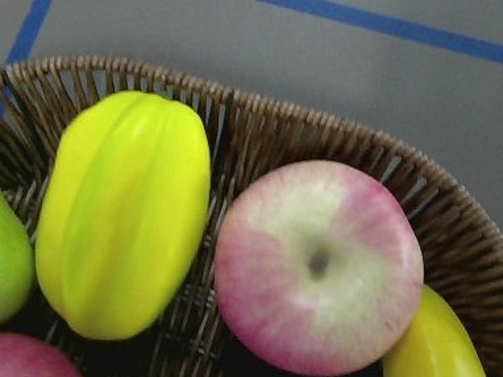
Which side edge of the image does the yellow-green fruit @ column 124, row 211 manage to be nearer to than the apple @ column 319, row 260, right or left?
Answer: left
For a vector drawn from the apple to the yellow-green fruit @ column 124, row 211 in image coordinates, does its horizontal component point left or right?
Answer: left
